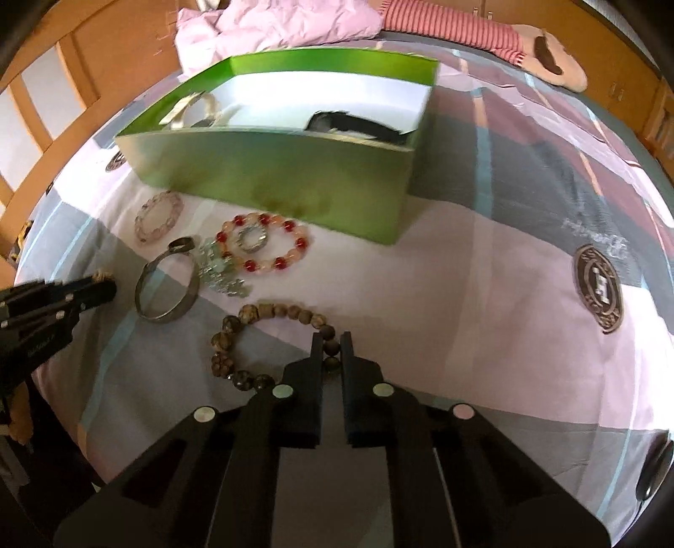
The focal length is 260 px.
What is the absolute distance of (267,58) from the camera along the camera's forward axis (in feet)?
0.77

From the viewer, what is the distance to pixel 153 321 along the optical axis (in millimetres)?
145

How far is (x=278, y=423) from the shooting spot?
65 mm

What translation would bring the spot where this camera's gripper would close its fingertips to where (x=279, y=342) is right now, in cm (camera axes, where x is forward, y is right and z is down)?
(0.6, -3.0, 0.1)

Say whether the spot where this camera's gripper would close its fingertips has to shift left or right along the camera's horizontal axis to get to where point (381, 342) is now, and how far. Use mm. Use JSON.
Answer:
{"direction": "right", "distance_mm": 24}

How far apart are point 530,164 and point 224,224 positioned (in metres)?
0.30

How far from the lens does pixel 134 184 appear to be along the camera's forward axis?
220 mm

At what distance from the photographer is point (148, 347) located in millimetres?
136

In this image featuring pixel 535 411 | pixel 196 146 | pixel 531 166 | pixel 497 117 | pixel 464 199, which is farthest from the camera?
pixel 497 117

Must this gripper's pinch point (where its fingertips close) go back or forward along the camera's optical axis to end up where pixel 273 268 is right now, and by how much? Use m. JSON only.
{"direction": "forward", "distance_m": 0.028}

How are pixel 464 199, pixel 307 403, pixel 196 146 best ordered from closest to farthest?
pixel 307 403 < pixel 196 146 < pixel 464 199

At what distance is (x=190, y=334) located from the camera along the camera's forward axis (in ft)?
0.46

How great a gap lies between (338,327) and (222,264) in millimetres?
84

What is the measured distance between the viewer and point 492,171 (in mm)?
191

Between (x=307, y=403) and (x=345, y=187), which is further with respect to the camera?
(x=345, y=187)

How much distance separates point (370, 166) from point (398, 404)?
98 mm

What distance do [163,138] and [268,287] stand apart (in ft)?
0.45

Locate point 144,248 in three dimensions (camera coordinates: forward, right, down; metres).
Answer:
(0.176, -0.159, -0.022)

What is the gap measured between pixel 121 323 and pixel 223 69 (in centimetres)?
32.7

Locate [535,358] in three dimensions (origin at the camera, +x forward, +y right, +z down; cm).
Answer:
(11.6, 12.4, 5.1)

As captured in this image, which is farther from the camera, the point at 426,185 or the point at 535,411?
the point at 426,185

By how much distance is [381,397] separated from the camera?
0.07 m

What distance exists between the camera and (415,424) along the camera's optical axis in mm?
61

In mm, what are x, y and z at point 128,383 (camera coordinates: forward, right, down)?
(123, -138, 74)

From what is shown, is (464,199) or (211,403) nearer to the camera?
(211,403)

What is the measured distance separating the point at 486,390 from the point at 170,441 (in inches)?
5.68

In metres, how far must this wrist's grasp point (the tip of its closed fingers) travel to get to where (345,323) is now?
0.01
